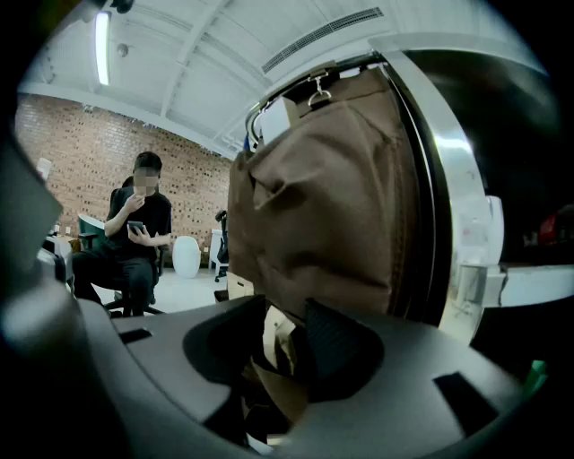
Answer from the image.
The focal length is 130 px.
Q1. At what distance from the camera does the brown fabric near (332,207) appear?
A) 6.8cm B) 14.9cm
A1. A

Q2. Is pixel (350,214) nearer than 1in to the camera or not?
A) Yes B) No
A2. B

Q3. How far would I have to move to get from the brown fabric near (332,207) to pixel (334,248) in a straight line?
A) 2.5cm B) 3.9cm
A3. A

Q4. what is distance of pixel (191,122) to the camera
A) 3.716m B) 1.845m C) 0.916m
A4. B

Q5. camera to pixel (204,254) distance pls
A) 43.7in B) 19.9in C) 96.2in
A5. C

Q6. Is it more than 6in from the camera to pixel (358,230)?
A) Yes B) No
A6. B

